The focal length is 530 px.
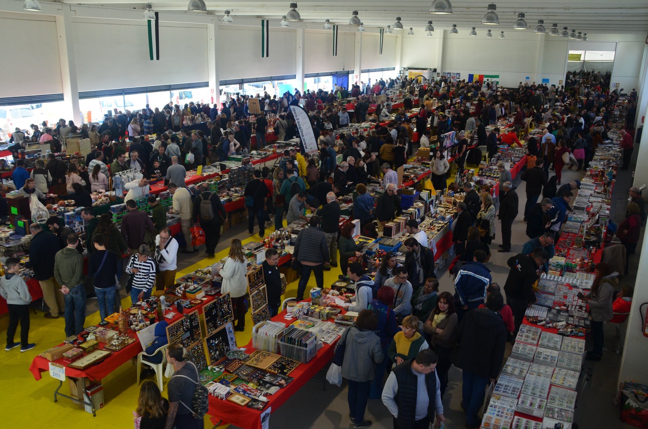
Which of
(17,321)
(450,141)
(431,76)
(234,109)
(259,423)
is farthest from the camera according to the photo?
(431,76)

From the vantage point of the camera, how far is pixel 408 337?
4566mm

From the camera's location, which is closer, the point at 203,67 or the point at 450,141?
the point at 450,141

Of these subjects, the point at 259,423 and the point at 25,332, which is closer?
the point at 259,423

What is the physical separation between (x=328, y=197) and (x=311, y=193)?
2120 mm

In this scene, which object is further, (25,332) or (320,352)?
(25,332)

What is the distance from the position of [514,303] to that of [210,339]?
142 inches

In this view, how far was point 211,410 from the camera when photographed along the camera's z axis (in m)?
4.77

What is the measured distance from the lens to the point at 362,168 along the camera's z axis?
1144 cm

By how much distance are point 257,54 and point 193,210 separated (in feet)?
53.6

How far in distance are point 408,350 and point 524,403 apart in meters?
1.15

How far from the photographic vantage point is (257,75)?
24.2 m

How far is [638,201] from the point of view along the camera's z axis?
30.0 feet

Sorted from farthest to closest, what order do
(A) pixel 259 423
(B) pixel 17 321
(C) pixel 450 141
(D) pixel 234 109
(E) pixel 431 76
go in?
(E) pixel 431 76
(D) pixel 234 109
(C) pixel 450 141
(B) pixel 17 321
(A) pixel 259 423

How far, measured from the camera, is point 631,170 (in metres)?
16.1

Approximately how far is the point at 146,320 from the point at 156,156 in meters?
6.50

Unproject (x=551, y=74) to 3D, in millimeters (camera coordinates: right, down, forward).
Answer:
(14044, -8673, 32469)

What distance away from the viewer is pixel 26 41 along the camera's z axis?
1478cm

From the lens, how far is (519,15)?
10.4 metres

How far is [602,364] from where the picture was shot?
21.0 feet

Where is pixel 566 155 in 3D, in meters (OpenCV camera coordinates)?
(5.78, -1.42, 12.55)

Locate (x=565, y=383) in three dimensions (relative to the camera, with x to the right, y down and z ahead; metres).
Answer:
(2.26, 1.58, 4.91)

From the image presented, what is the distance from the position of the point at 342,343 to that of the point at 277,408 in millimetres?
963
